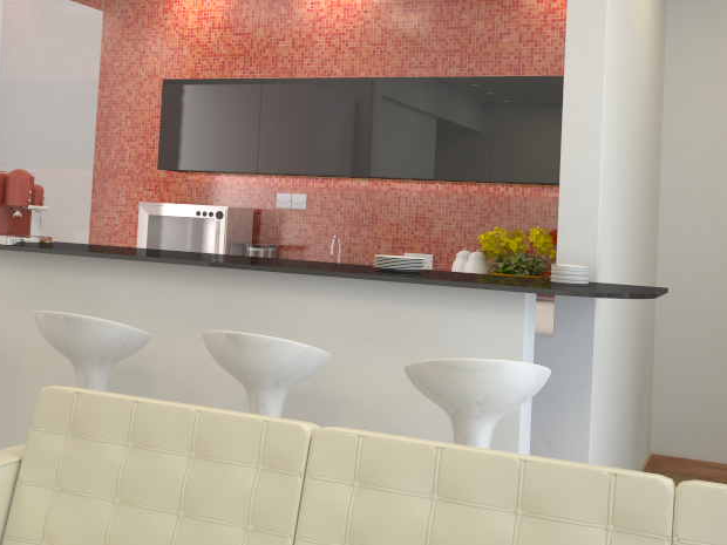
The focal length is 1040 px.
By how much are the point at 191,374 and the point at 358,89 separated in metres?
3.18

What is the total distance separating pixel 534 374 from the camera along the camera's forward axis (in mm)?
3235

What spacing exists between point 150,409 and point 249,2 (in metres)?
5.41

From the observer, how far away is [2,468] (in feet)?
8.60

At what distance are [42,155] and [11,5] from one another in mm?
807

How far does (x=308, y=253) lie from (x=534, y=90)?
1.98 meters

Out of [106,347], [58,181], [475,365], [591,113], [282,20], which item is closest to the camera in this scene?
[475,365]

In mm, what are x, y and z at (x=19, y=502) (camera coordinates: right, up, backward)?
(-874, -583, -2643)

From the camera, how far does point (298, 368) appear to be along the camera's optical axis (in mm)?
3506

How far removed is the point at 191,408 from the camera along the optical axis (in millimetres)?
2558

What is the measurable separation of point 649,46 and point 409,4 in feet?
6.43

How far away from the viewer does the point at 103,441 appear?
2612 mm

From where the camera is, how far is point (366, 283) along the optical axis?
3891 millimetres

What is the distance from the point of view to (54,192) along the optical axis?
546cm

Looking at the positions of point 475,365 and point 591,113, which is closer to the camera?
point 475,365

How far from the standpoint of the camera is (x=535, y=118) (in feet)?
21.1

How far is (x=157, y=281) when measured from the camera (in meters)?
4.21

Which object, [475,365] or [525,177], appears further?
[525,177]

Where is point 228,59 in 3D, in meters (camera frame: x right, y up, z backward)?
(-1.00, 1.58, -7.54)

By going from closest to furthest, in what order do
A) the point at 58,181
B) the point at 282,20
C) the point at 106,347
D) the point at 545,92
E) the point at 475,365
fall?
the point at 475,365 < the point at 106,347 < the point at 58,181 < the point at 545,92 < the point at 282,20

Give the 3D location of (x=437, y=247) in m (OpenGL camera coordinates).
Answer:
(0.49, 0.17, -7.03)

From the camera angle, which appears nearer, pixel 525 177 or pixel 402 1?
pixel 525 177

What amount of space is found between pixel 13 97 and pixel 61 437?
2.92 m
